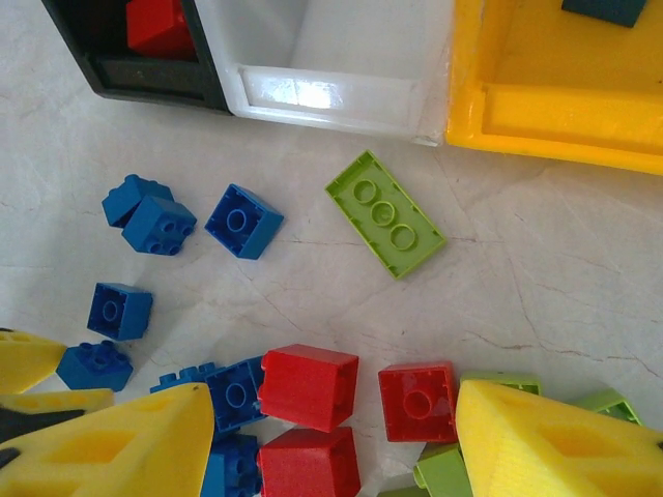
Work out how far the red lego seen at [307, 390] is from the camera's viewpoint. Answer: I'd estimate 19.4 centimetres.
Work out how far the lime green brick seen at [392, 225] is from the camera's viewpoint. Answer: I'd estimate 20.8 centimetres.
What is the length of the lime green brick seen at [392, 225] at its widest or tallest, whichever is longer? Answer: Roughly 6.4 centimetres at its longest.
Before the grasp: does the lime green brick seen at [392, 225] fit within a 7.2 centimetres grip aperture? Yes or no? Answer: Yes
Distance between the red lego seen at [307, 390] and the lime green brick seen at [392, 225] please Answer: It comes to 9.2 centimetres.
